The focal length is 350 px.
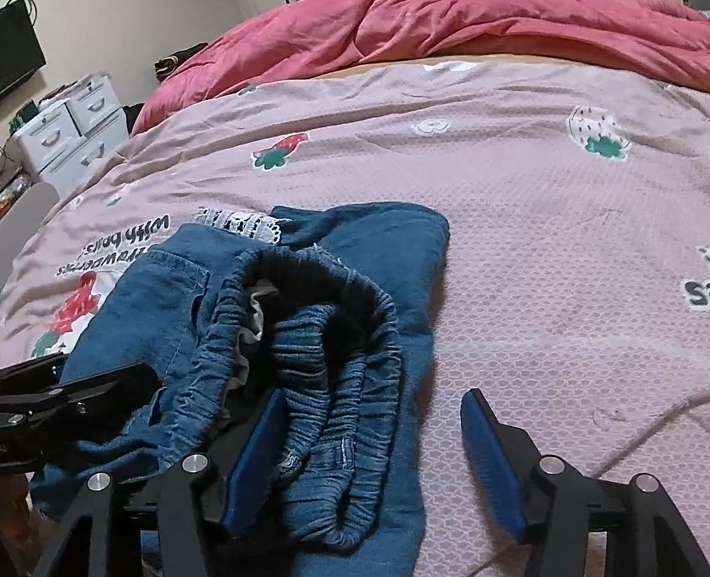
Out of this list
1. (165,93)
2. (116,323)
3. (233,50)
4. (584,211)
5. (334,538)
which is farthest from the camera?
(165,93)

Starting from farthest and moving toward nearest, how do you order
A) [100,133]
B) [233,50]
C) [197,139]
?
[100,133] > [233,50] > [197,139]

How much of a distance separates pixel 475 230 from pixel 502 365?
0.289ft

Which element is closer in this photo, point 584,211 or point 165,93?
point 584,211

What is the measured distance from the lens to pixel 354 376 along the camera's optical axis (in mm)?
114

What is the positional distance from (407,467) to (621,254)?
0.527 feet

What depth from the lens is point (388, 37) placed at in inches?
22.15

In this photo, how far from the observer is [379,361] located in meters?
0.12

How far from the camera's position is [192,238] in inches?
6.89

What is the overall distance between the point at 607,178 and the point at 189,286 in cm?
27.1

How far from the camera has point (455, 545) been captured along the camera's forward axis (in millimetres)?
89

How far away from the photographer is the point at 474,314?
6.17 inches

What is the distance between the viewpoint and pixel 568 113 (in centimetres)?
24.8

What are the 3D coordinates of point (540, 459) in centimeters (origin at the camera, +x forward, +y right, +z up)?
(6.9, 4.5, -4.1)

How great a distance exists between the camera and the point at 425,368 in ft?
0.42

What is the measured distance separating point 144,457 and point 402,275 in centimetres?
13.4

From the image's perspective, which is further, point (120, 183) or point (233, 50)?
point (233, 50)

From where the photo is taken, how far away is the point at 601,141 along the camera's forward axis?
8.61 inches

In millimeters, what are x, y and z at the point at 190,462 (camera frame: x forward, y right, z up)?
(71, -41, -41)

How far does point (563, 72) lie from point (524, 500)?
449 millimetres

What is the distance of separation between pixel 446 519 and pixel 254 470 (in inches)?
2.66

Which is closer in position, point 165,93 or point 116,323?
point 116,323

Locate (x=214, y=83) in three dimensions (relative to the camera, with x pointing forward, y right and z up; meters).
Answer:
(0.649, -0.321, 0.467)
